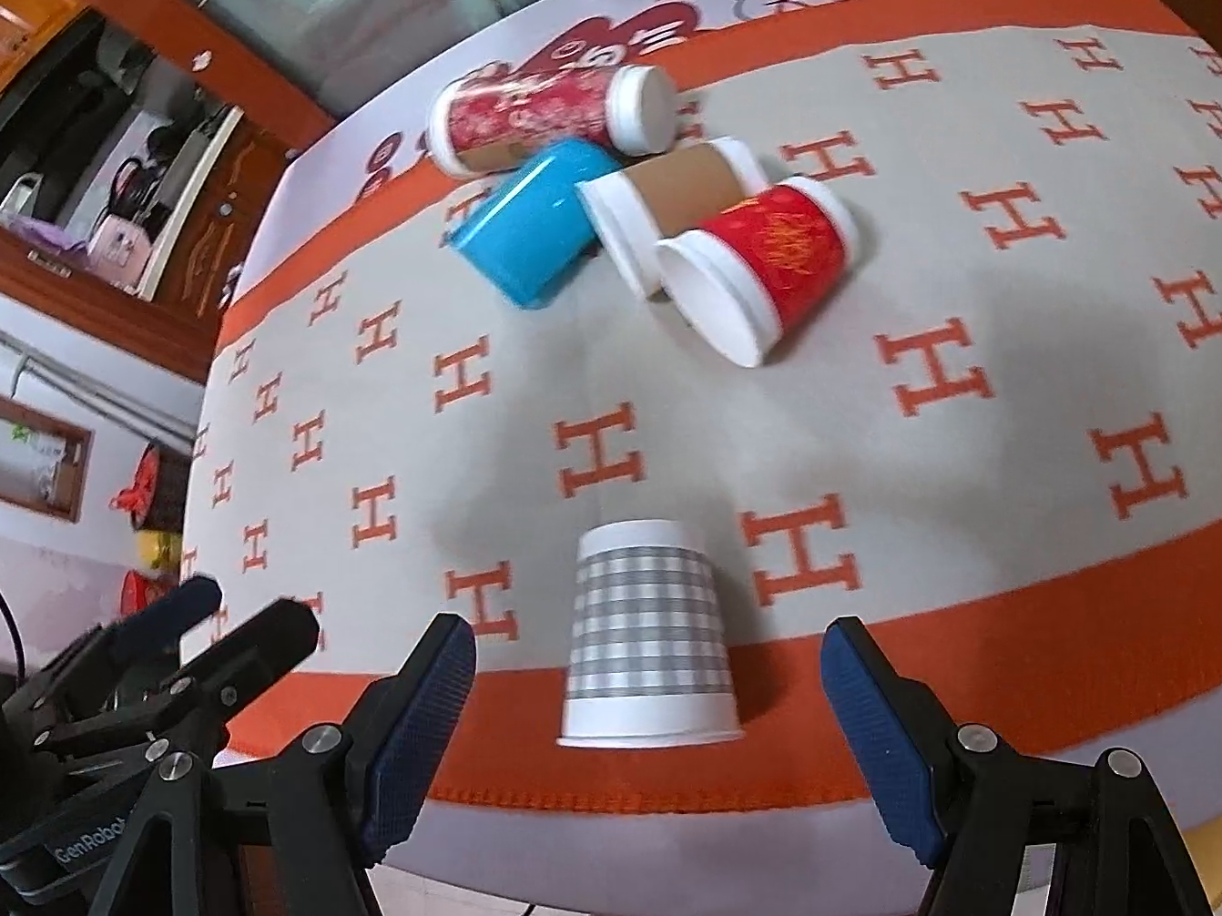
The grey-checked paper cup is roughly 5.9 centimeters across.
